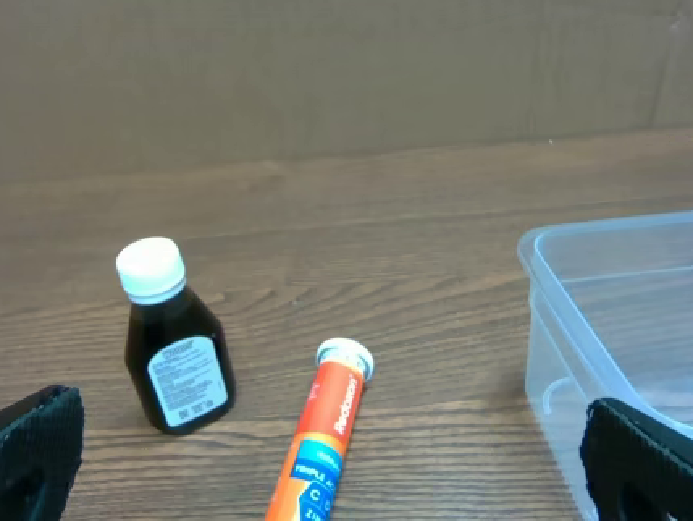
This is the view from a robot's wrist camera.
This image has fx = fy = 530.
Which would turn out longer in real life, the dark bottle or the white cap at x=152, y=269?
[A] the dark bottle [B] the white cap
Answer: [A]
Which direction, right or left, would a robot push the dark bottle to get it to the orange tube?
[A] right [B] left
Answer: [A]
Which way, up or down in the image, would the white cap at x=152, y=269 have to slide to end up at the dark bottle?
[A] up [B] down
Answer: [B]
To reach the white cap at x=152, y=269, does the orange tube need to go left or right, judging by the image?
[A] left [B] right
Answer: [A]
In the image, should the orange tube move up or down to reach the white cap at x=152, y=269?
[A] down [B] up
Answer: [B]
